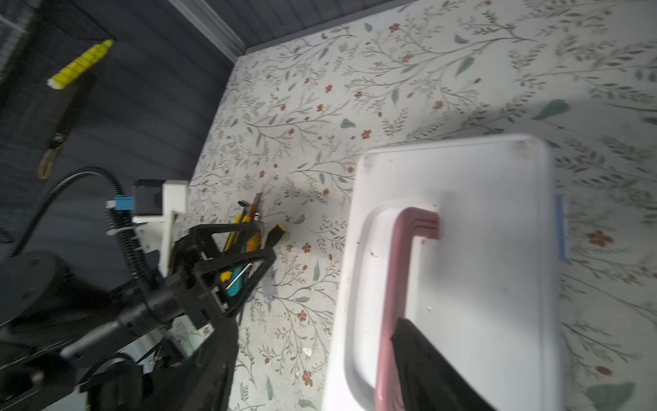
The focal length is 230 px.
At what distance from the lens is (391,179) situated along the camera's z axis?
0.199 m

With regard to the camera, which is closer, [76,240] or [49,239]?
[49,239]

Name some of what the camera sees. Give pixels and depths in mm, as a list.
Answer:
- pink handle (394, 271): 141 mm

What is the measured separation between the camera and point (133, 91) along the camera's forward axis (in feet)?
1.847

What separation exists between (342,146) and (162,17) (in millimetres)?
589

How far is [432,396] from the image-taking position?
0.216 ft

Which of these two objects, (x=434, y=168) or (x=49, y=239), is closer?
(x=434, y=168)

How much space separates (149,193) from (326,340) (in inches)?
10.85

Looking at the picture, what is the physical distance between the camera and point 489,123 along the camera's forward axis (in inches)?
11.19

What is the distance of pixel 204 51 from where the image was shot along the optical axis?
67.7 cm

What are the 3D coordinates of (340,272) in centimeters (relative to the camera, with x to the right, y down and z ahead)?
(3.4, 9.9, 33.7)

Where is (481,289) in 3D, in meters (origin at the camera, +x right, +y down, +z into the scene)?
(0.106, 0.053, 0.147)

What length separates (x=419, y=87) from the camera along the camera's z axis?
0.350 m

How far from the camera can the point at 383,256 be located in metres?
0.186

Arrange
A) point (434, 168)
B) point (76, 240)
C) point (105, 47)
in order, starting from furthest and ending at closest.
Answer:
point (76, 240)
point (105, 47)
point (434, 168)

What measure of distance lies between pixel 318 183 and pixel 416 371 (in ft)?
1.119

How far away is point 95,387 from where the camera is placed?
0.338 meters

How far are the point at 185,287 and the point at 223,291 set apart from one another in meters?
0.035
